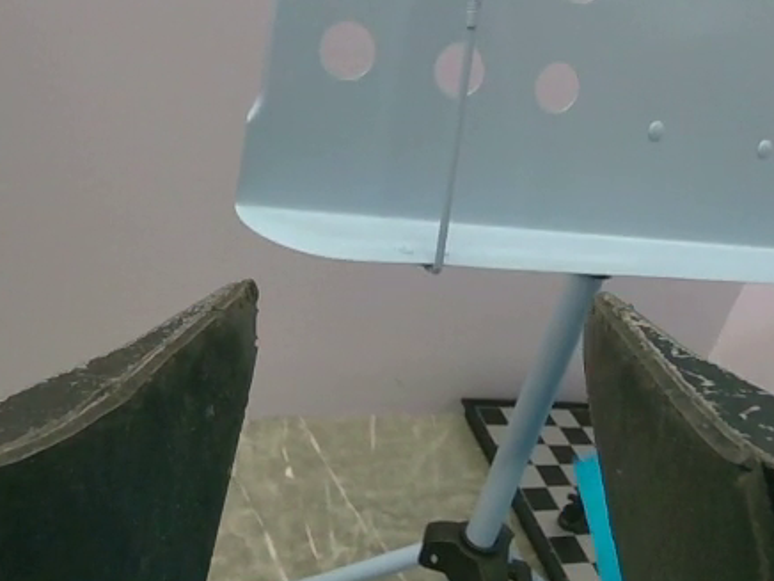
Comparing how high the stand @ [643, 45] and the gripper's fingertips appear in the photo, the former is higher.
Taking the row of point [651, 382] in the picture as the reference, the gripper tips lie above it.
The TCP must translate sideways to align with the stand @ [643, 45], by 8.3 centimeters right.
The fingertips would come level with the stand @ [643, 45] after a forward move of 16.9 centimeters.
